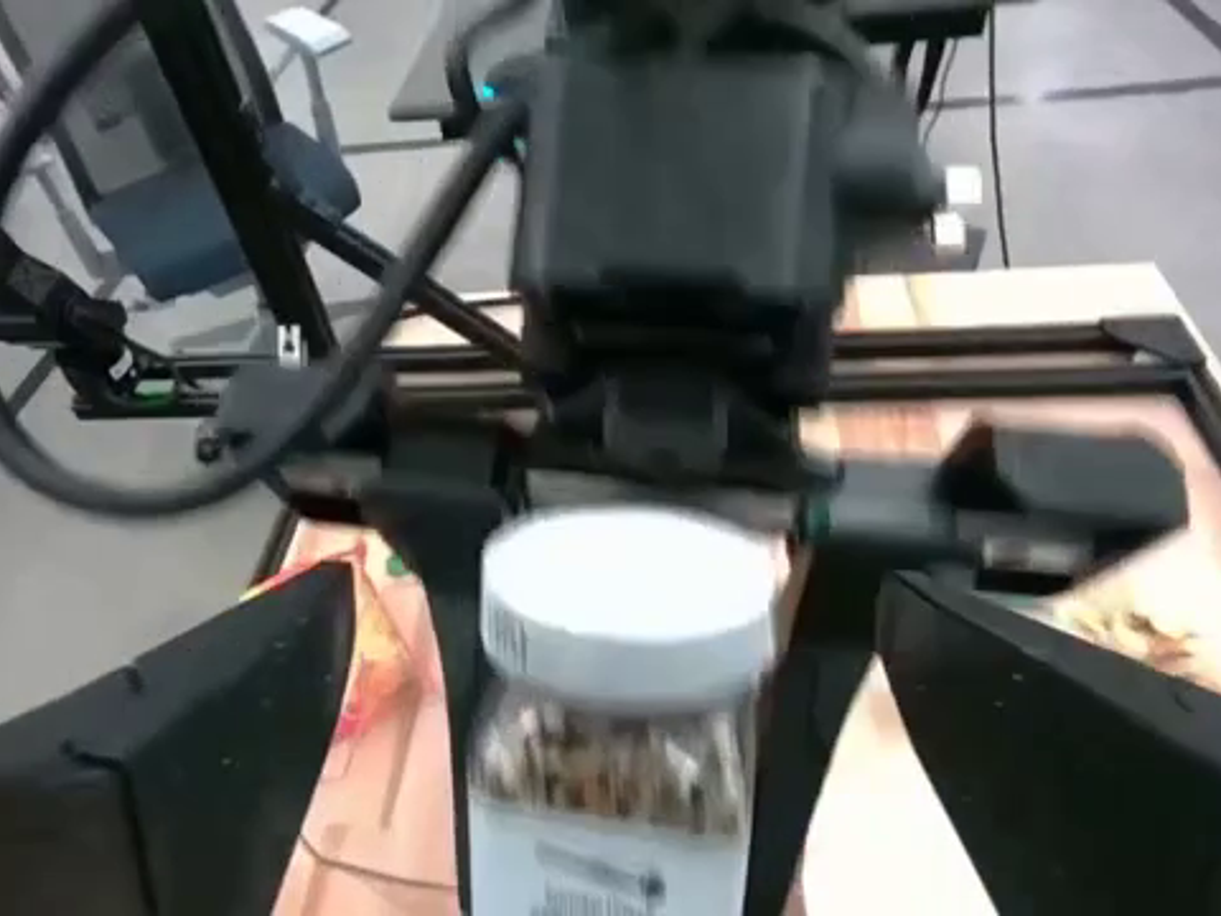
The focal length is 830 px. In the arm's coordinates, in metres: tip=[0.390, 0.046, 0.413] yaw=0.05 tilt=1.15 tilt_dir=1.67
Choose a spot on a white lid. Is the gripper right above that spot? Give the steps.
White lid: at (627, 586)
Spot straight below the gripper: (626, 612)
Error right in the image ≈ 0.000 m
Error up in the image ≈ 0.007 m
Image right, in the arm's axes = (cos(yaw), sin(yaw)) = (cos(0.05), sin(0.05)) = (0.999, 0.050)
Image up, in the arm's axes = (-sin(yaw), cos(yaw)) = (-0.050, 0.999)
Move = error right × image right + error up × image up = 0.000 × (0.999, 0.050) + 0.007 × (-0.050, 0.999) = (0.000, 0.007) m
New position = tip + move = (0.390, 0.046) + (0.000, 0.007) = (0.390, 0.053) m
Length of the move = √(0.000² + 0.007²) = 0.007 m
Lined up (within 0.02 m)? 0.007 < 0.02, so yes
